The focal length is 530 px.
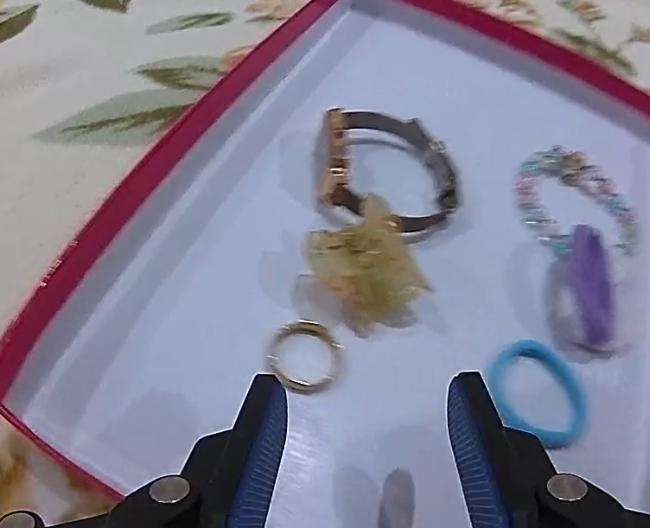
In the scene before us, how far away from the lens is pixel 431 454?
0.161 metres

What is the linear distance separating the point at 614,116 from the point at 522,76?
6.1 centimetres

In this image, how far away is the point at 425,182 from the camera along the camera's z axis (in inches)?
8.80

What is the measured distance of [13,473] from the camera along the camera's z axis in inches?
5.62

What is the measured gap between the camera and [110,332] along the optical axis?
0.549 feet

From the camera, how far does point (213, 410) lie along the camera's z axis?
0.524ft

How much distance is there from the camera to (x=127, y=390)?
15.9 centimetres

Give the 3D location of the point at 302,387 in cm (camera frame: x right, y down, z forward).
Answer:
(-0.8, 3.9, 16.7)

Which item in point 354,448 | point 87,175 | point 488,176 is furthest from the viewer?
point 488,176

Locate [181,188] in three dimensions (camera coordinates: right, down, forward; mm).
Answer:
(-55, -29, 199)

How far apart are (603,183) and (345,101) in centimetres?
13.3

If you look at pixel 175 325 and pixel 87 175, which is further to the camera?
pixel 87 175

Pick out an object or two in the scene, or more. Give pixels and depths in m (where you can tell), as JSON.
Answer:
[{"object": "gold ring", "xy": [304, 355]}, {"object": "red-rimmed white tray", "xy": [82, 258], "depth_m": 0.157}, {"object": "bead bracelet", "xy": [575, 198]}, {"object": "blue hair tie", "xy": [536, 392]}, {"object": "watch", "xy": [385, 172], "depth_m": 0.224}, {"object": "purple hair tie", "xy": [588, 289]}]

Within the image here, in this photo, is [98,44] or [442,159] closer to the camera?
[442,159]

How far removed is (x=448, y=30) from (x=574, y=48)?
0.307 ft

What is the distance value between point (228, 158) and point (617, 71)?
10.03 inches

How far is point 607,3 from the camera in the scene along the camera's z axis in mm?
342

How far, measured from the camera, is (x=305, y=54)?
0.859 ft
